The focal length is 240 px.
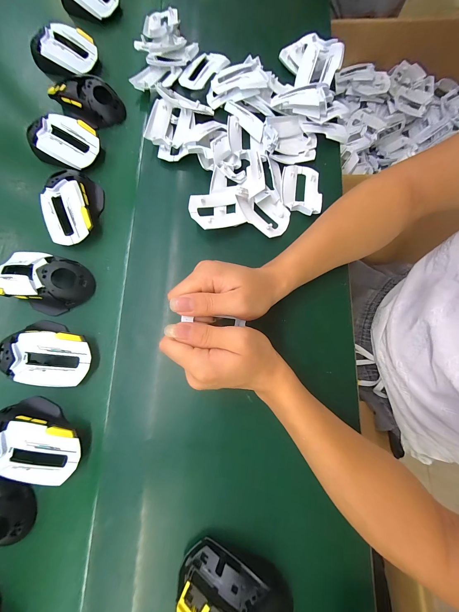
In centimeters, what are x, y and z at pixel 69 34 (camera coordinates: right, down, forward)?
(-24.9, -42.3, 37.7)

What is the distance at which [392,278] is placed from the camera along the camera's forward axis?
41.9cm

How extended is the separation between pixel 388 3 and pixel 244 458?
95.7cm

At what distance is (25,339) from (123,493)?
8.14 inches

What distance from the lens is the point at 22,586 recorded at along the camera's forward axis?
257mm

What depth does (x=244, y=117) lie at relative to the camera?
35.6 centimetres

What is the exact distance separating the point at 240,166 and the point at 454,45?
24.57 inches

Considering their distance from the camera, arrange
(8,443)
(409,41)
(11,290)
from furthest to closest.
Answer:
(409,41) > (11,290) > (8,443)

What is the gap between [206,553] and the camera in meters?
0.247

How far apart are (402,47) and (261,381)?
0.766 meters

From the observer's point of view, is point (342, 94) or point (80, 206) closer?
point (80, 206)

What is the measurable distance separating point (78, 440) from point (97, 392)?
0.052 m

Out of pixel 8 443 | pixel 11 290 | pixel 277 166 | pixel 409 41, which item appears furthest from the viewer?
pixel 409 41

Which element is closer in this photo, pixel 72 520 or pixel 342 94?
pixel 72 520

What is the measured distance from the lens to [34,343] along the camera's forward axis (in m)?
0.276

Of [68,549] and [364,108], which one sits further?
[364,108]

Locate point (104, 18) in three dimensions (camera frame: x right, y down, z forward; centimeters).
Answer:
(-21.4, -49.2, 41.4)

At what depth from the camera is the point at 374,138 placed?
0.531m

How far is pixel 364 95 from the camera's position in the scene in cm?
53.8

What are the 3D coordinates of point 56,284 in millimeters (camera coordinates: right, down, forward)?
(-213, -26, 297)

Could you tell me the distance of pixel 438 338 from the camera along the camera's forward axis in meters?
0.292

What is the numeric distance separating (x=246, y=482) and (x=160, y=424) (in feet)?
0.401

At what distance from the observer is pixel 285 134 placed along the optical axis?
0.365 metres
